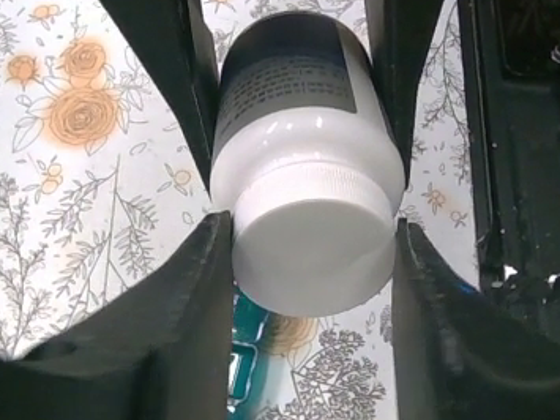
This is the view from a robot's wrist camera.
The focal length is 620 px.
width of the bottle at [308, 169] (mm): 47
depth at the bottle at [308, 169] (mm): 136
